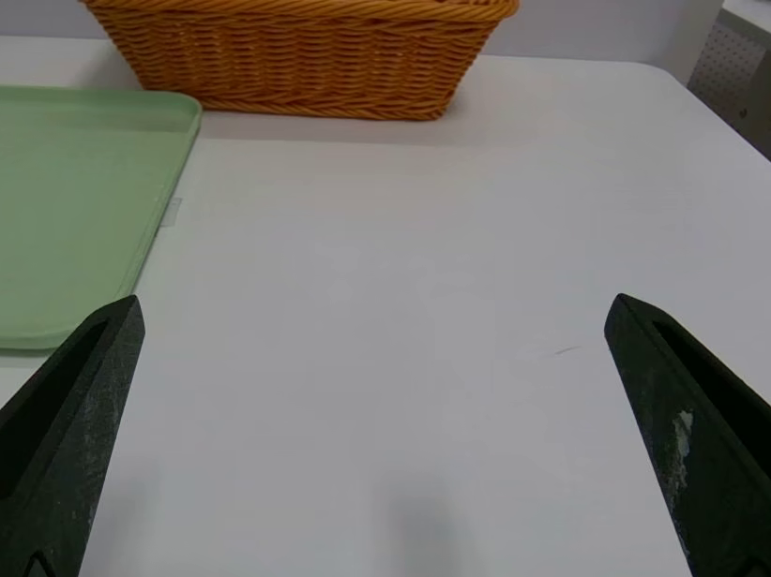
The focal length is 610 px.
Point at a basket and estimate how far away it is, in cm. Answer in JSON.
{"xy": [367, 59], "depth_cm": 40.9}
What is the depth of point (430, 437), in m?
0.23
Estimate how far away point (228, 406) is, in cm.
24.3
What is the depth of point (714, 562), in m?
0.08
